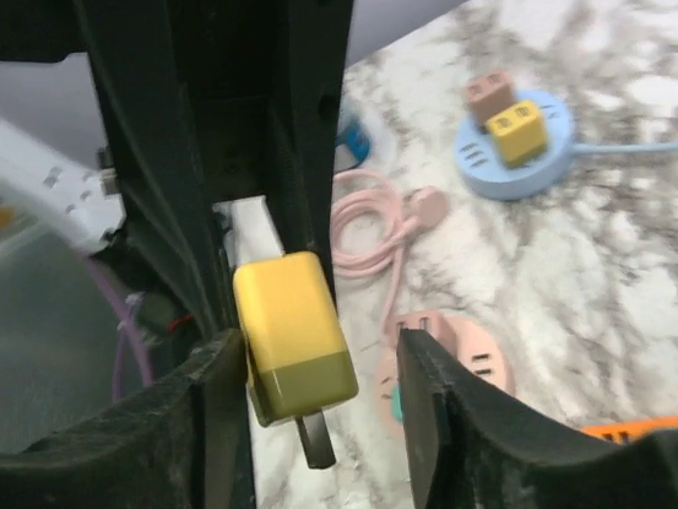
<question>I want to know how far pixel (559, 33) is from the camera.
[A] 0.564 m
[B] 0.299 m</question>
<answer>[A]</answer>
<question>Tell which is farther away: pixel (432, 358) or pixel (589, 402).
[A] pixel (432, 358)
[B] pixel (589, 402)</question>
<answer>[B]</answer>
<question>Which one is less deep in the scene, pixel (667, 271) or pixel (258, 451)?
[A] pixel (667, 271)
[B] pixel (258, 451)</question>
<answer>[A]</answer>
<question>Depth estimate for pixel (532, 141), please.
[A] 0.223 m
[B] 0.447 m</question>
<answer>[B]</answer>
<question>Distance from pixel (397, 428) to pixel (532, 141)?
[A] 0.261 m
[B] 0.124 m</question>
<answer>[A]</answer>
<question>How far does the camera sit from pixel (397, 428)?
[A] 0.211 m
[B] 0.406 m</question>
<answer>[B]</answer>
